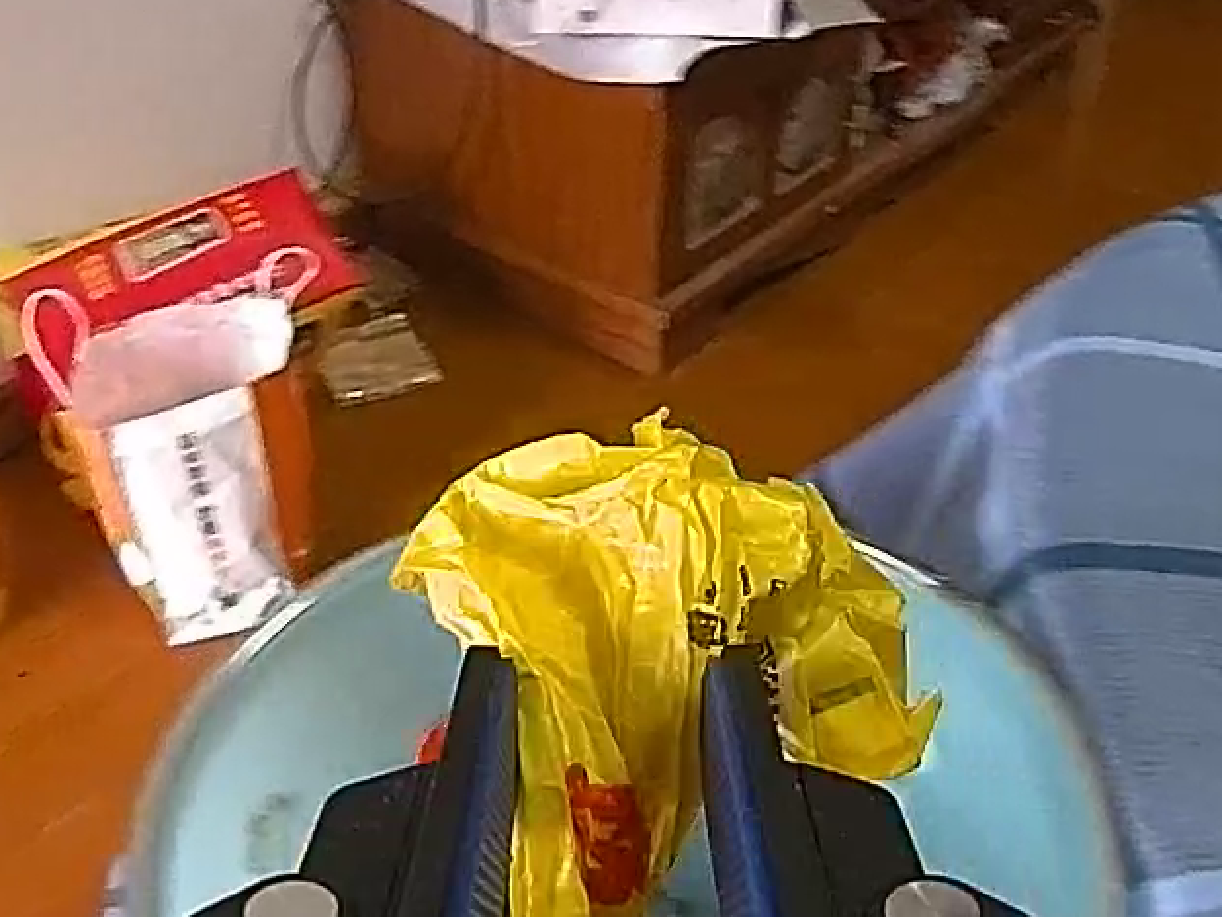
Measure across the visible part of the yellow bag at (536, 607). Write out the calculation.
Real size ≈ 4.5 cm
Opposite edges: (451, 488), (689, 823)
Apparent size = √((689 - 451)² + (823 - 488)²) = 411 px
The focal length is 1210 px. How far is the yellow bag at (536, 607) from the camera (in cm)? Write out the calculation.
Distance = focal length × real size / apparent size = 1210 × 4.5 / 411 = 13.2 cm
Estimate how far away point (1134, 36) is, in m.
2.530
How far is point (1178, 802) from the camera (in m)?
0.241
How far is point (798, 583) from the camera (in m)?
0.137
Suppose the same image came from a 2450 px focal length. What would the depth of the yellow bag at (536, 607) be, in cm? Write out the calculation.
Distance = focal length × real size / apparent size = 2450 × 4.5 / 411 = 26.8 cm
